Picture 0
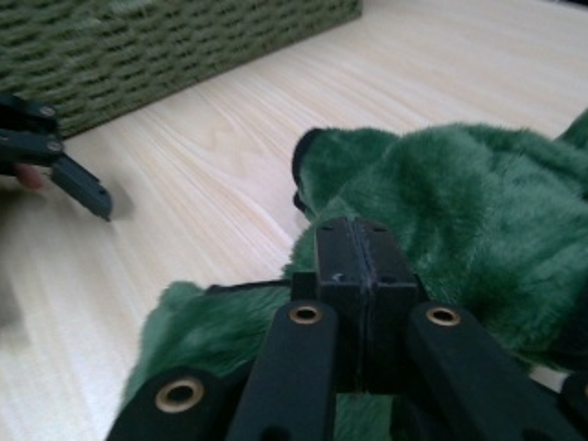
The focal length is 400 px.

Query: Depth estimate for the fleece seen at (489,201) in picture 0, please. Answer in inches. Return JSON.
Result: {"answer_in": 5.4}
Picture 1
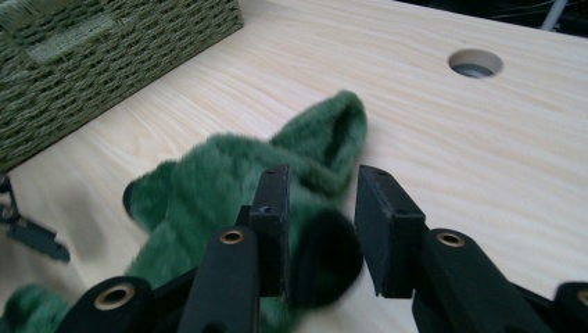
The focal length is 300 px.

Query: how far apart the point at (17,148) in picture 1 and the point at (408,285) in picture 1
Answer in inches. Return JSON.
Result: {"answer_in": 14.9}
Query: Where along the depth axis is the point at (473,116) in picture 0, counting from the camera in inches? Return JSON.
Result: {"answer_in": 10.9}
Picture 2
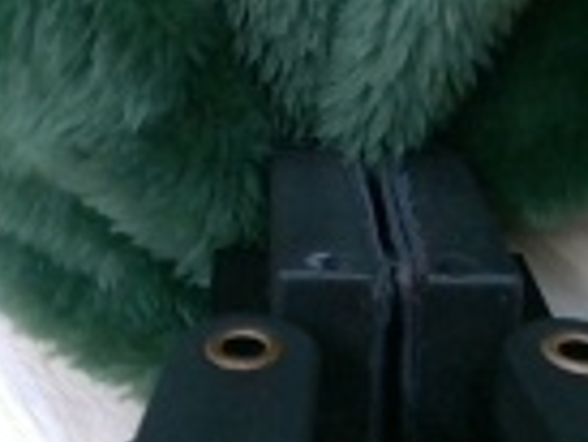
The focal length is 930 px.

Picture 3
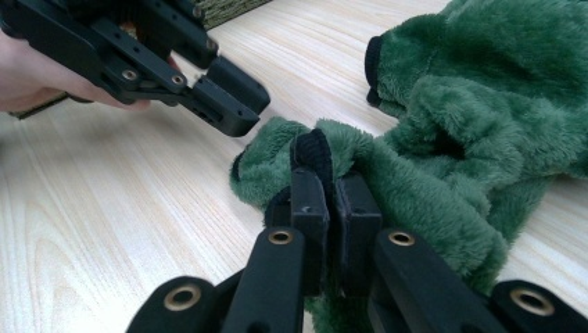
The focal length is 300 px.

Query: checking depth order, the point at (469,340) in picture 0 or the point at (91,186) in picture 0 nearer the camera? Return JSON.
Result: {"answer": "point at (469,340) in picture 0"}
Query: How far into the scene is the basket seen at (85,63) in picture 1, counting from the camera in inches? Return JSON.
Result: {"answer_in": 12.0}
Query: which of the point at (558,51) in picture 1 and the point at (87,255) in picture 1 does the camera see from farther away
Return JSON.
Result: {"answer": "point at (558,51) in picture 1"}
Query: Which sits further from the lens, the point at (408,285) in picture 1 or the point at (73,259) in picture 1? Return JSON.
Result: {"answer": "point at (73,259) in picture 1"}
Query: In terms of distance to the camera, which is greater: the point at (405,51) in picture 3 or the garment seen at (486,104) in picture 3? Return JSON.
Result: {"answer": "point at (405,51) in picture 3"}
